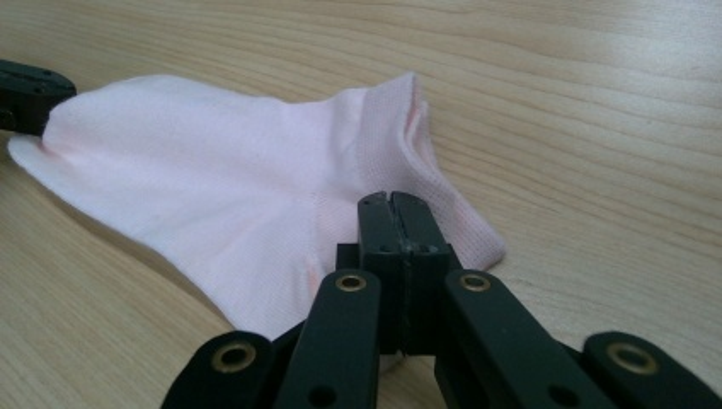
Between the point at (523, 45) and the sock located at (256, 188), which is nearer the lens? In the comparison between the sock located at (256, 188) and the point at (523, 45), the closer to the camera is the sock located at (256, 188).
Estimate the distance from the camera to the point at (414, 316). The point at (414, 316) is at a depth of 7.5 cm.
Tell me the distance from the viewpoint to the point at (530, 86). The z-distance from the camera to the point at (530, 86) is 13.8 cm.
For this photo, is the point at (492, 188) or the point at (113, 70) closer to the camera? Comparing how far the point at (492, 188) and the point at (113, 70) are from the camera, the nearer is the point at (492, 188).
Camera distance of the point at (636, 43)? From the viewpoint of this photo, the point at (636, 43) is 13.8 cm away.
How far away from the viewer does the point at (429, 36) sit? From where the picture was taken, the point at (429, 36) is about 16.3 cm away.
Please give distance of the point at (113, 70) from the sock located at (256, 188). The point at (113, 70) and the sock located at (256, 188) sit about 14.4 cm from each other.
